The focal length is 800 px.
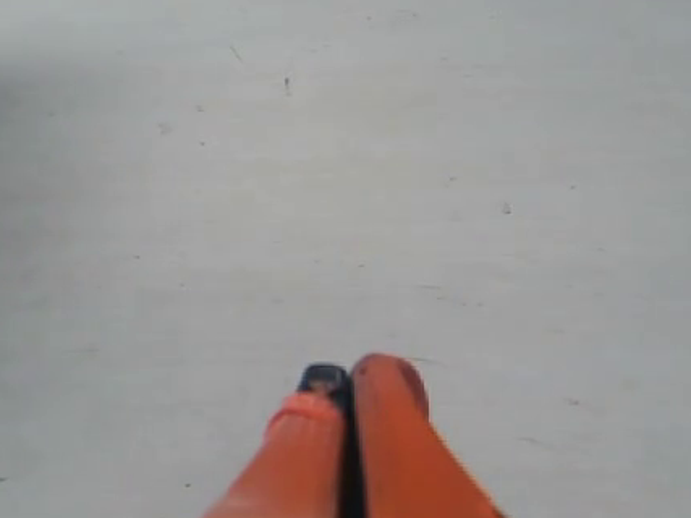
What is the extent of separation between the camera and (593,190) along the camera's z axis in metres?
0.41

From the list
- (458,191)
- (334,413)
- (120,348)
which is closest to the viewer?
(334,413)

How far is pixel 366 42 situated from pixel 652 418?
1.065 ft

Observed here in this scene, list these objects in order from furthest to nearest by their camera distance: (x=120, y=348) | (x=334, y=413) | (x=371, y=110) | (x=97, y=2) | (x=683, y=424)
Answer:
(x=97, y=2), (x=371, y=110), (x=120, y=348), (x=683, y=424), (x=334, y=413)

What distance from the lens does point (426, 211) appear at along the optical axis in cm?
40.6

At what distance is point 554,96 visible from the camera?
474 mm

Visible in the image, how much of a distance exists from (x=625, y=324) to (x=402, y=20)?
0.996ft

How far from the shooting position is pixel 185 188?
432 mm

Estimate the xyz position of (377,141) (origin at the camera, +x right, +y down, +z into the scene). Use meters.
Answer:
(0.019, -0.067, 0.453)

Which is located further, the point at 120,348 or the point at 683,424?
the point at 120,348

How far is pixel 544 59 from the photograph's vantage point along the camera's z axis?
50.6 cm

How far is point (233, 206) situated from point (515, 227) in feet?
0.48

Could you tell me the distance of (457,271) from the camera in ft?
1.23

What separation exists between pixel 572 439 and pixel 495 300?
0.07 m

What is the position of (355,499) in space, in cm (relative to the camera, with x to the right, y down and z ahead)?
(0.1, 2.9, 10.0)

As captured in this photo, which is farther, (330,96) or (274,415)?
(330,96)

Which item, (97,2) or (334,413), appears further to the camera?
(97,2)

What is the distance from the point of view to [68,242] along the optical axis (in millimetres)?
406

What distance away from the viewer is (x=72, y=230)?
1.352ft

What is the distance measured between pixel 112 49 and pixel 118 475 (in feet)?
1.12

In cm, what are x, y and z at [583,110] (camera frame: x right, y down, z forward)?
(13.9, -8.7, 46.1)

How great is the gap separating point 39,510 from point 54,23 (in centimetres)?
40.5

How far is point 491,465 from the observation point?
300 mm
